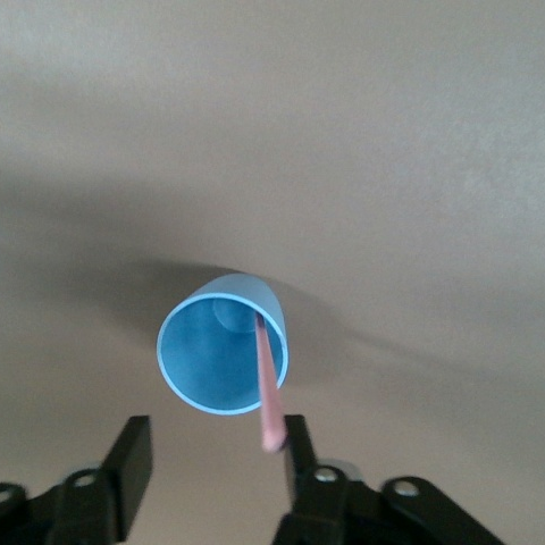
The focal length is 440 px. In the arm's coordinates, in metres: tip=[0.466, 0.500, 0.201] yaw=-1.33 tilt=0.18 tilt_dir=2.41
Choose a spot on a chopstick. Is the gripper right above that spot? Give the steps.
Chopstick: pixel (269, 387)
Spot straight below the gripper: (256, 326)
Error right in the image ≈ 0.016 m
Error up in the image ≈ 0.003 m
Image right, in the arm's axes = (cos(yaw), sin(yaw)) = (cos(-1.33), sin(-1.33)) = (0.238, -0.971)
Image up, in the arm's axes = (-sin(yaw), cos(yaw)) = (0.971, 0.238)
Move = error right × image right + error up × image up = 0.016 × (0.238, -0.971) + 0.003 × (0.971, 0.238) = (0.007, -0.015) m
Goal = tip + move = (0.466, 0.500) + (0.007, -0.015) = (0.473, 0.485) m
Length of the move = √(0.007² + (-0.015)²) = 0.017 m
Lined up (within 0.02 m)? 0.017 < 0.02, so yes
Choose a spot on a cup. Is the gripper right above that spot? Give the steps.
Cup: pixel (221, 357)
Spot straight below the gripper: (256, 326)
Error right in the image ≈ -0.031 m
Error up in the image ≈ -0.039 m
Image right, in the arm's axes = (cos(yaw), sin(yaw)) = (cos(-1.33), sin(-1.33)) = (0.238, -0.971)
Image up, in the arm's axes = (-sin(yaw), cos(yaw)) = (0.971, 0.238)
Move = error right × image right + error up × image up = -0.031 × (0.238, -0.971) + (-0.039) × (0.971, 0.238) = (-0.045, 0.021) m
Goal = tip + move = (0.466, 0.500) + (-0.045, 0.021) = (0.421, 0.521) m
Length of the move = √((-0.045)² + 0.021²) = 0.050 m
Lined up (within 0.02 m)? 0.050 ≥ 0.02, so no
